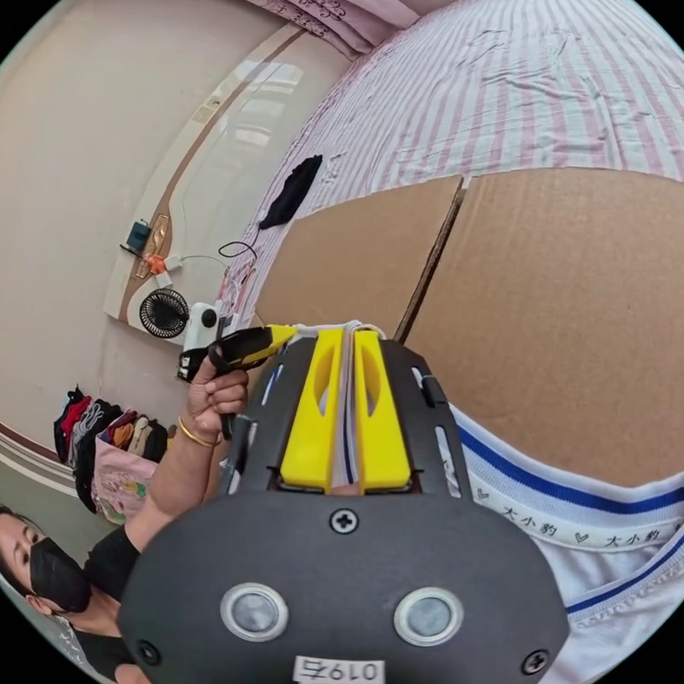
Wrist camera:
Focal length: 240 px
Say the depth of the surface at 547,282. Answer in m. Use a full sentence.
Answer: The z-distance from the camera to the surface at 547,282 is 0.100 meters.
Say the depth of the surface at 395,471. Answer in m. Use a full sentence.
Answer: The z-distance from the camera to the surface at 395,471 is 0.061 meters.
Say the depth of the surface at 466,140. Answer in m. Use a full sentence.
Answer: The z-distance from the camera to the surface at 466,140 is 0.201 meters.
